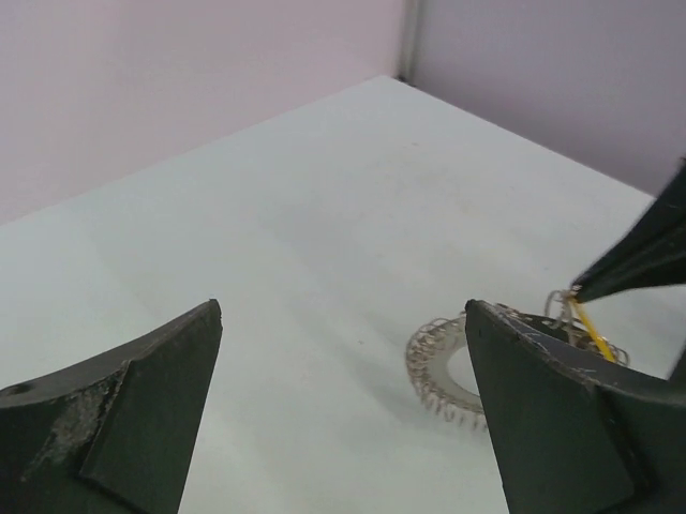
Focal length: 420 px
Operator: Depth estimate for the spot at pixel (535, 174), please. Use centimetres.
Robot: About 68.8 centimetres.
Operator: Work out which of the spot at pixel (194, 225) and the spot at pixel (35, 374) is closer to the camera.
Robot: The spot at pixel (35, 374).
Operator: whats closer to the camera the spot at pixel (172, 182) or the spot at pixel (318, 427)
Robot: The spot at pixel (318, 427).
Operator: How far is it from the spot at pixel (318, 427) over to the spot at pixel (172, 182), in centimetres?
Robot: About 43.4 centimetres.
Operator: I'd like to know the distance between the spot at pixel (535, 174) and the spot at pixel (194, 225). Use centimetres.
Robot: About 54.0 centimetres.
